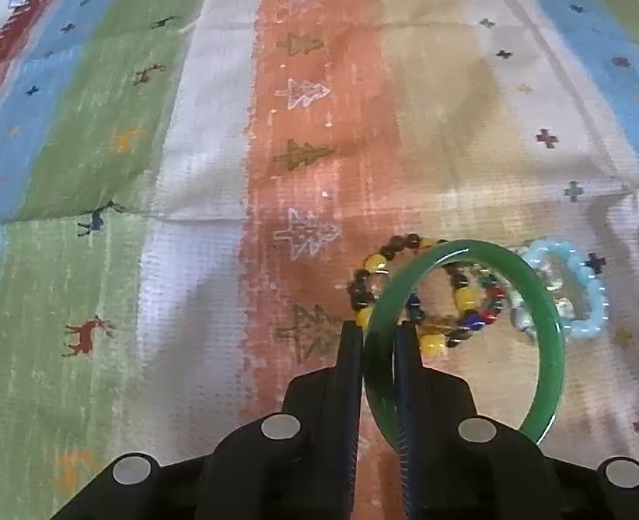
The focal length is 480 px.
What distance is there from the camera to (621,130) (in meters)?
0.34

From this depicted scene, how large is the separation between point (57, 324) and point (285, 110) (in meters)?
0.23

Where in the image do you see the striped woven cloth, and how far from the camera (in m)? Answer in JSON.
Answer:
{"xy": [96, 145], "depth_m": 0.344}

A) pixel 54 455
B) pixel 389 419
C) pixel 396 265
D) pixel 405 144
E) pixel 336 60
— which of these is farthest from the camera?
pixel 336 60

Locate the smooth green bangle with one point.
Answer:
(549,331)

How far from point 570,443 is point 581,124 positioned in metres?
0.26

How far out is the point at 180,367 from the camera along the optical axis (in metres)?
0.26

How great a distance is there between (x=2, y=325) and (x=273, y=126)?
245 millimetres

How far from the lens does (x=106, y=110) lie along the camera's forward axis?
0.37 meters

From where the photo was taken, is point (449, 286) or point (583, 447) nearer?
point (583, 447)

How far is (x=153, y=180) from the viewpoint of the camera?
0.32 m

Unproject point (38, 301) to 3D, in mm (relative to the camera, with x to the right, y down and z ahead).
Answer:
(-187, 31, 277)

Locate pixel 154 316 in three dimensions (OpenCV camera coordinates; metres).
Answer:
(-0.099, 0.034, 0.272)

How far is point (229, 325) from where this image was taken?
0.889 feet

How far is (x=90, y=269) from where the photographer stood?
28.7cm

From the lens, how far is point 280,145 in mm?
342

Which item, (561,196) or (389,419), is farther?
(561,196)

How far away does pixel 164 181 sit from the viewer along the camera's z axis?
0.32 metres

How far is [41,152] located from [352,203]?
26.4 cm
